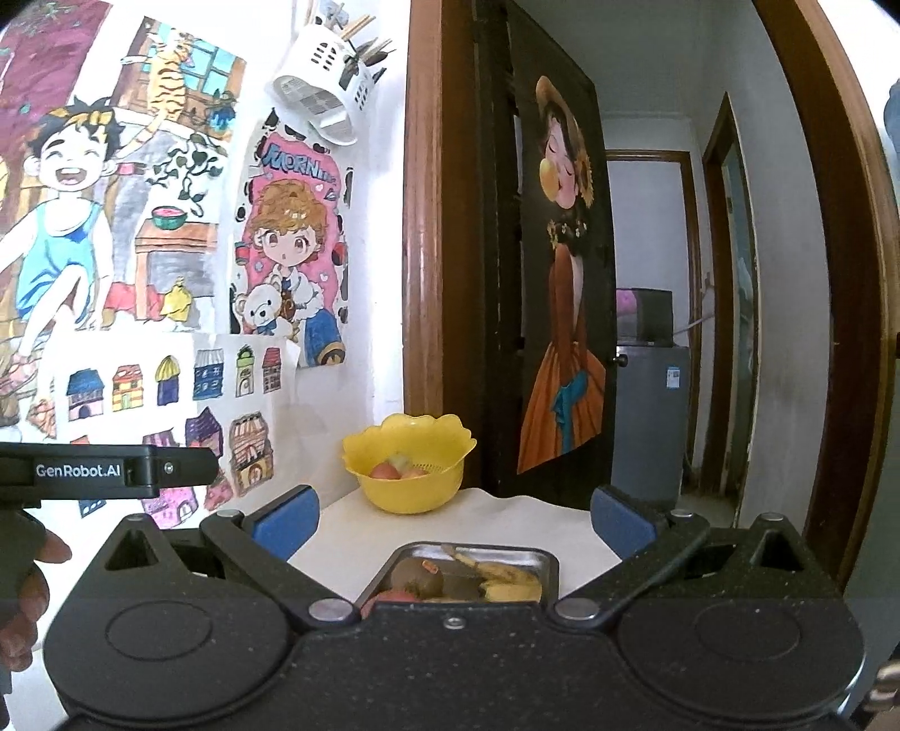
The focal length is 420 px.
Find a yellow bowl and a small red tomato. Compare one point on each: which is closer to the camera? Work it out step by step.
Yellow bowl: pixel (436, 445), depth ≈ 73.9 cm
Small red tomato: pixel (388, 468), depth ≈ 66.7 cm
Depths: 66.7 < 73.9
Closer: small red tomato
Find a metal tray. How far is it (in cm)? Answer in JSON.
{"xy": [460, 580], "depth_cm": 45.7}
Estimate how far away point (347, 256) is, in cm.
69.5
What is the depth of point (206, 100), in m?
0.366
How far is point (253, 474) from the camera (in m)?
0.512
